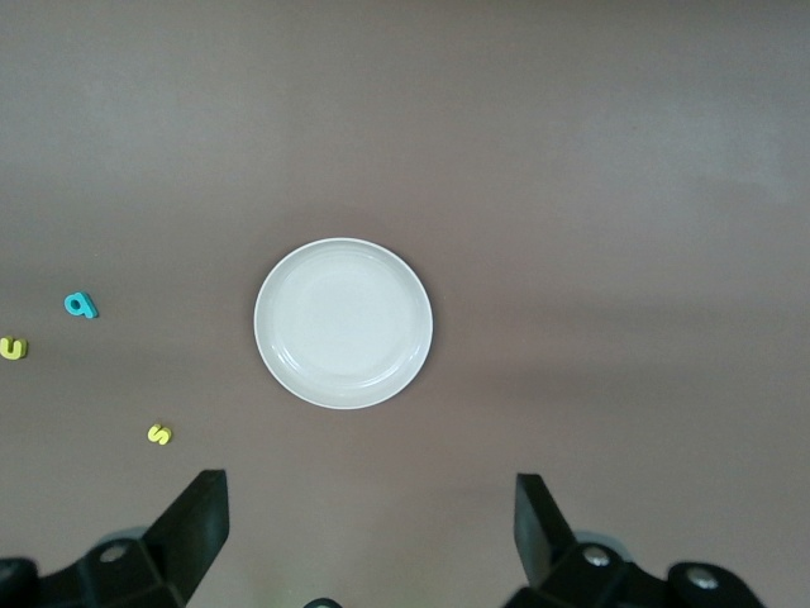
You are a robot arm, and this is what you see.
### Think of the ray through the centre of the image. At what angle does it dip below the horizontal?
77°

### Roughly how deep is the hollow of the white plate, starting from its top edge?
0.7 inches

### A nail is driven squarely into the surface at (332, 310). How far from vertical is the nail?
1°

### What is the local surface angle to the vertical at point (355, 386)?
68°

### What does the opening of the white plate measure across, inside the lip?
7.4 inches

